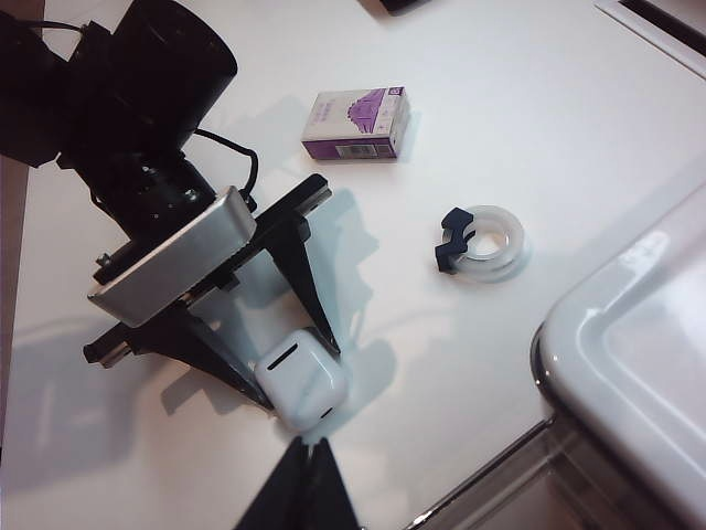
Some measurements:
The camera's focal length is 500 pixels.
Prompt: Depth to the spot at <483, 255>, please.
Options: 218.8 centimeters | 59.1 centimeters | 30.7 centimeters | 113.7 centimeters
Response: 30.7 centimeters

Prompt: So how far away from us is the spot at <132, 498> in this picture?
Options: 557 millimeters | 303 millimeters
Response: 303 millimeters

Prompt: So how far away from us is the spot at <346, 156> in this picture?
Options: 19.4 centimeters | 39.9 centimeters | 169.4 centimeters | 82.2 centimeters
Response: 39.9 centimeters

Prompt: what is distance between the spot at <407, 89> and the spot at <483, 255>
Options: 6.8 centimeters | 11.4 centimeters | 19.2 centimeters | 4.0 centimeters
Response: 19.2 centimeters

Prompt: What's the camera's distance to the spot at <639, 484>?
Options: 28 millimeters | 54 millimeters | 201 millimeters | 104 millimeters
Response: 104 millimeters

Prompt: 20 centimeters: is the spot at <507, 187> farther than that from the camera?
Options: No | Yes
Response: Yes

